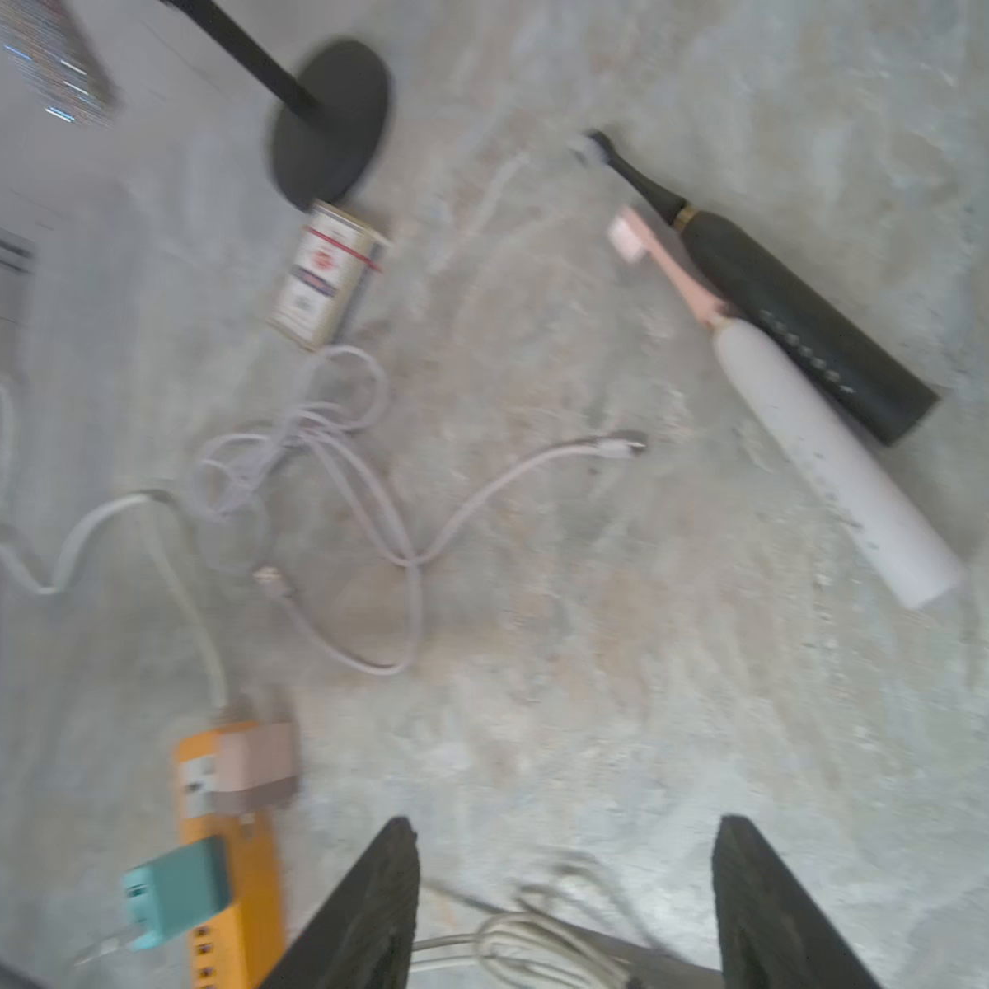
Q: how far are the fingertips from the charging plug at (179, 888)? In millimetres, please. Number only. 346
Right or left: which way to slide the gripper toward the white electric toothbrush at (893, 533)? right
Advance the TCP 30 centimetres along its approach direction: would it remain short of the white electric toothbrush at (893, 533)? no
